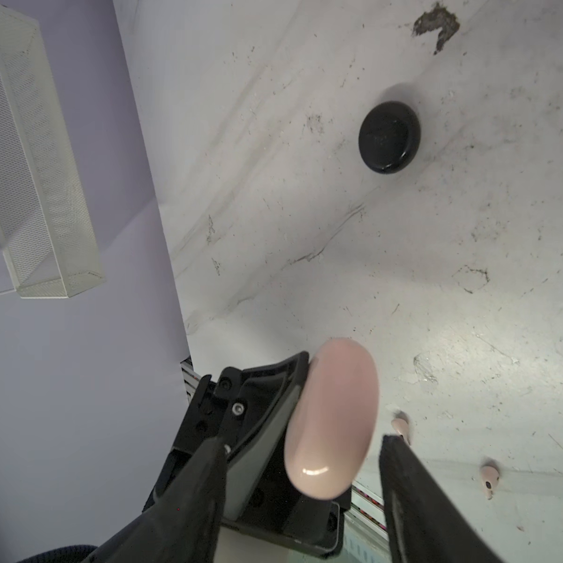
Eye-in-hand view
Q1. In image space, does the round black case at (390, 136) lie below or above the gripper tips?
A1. above

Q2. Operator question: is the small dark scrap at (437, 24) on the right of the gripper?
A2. yes

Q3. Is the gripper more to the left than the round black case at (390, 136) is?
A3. yes

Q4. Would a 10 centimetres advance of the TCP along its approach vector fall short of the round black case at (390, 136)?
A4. yes

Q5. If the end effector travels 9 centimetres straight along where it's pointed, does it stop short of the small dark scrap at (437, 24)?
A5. yes

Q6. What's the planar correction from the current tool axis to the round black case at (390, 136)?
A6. 6.6 centimetres right, then 6.9 centimetres up

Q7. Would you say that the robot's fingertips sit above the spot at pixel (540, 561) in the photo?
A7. yes

